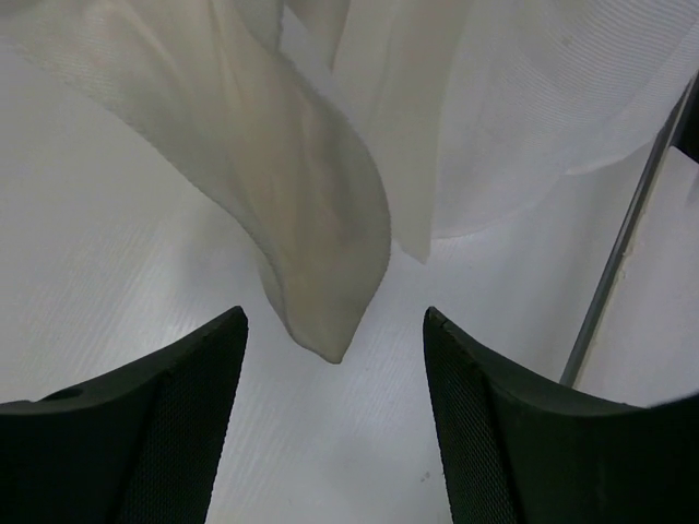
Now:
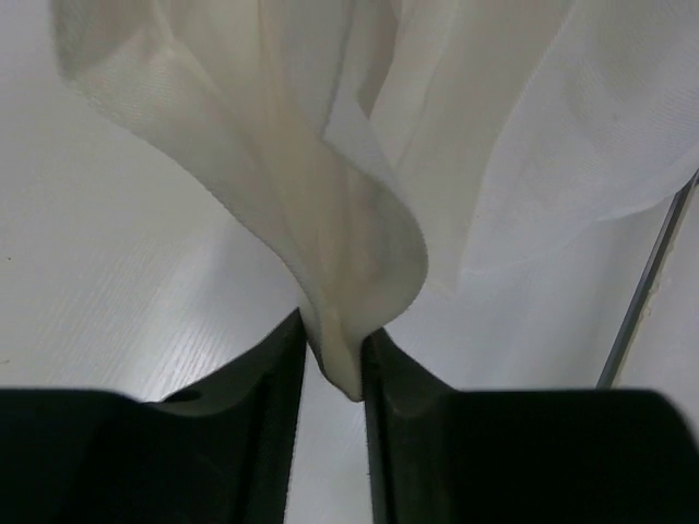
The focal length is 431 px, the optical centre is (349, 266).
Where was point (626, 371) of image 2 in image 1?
[601, 335]
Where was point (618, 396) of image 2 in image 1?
on the gripper
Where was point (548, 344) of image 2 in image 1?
[523, 309]
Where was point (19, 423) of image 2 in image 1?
on the gripper
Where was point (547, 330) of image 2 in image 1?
[522, 295]
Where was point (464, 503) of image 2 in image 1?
on the gripper
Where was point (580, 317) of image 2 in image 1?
[555, 281]
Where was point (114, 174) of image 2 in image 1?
[65, 139]
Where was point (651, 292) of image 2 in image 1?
[625, 255]
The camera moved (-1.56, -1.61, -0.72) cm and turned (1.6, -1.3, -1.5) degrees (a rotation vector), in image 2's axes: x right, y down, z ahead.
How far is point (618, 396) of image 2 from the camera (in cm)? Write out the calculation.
In image 1: it moves with the camera, so can't triangulate
Depth ~ 3.4 cm
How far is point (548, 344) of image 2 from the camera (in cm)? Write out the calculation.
In image 1: (523, 309)
Lens distortion: small
With the camera's turn undone = (523, 309) rotated by (-1.6, 1.3, 1.5) degrees = (534, 326)
Disparity in y = 326 - 344 = -18 px
Pixels from centre = 326 - 266 = 60 px
Depth = (focal length * move down - pixels from centre * move ahead) / disparity = (431 * (-1.61) - 60 * (-0.72)) / (-18) = (-693.91 - (-43.2)) / (-18) = -650.71 / (-18) = 36.2 cm
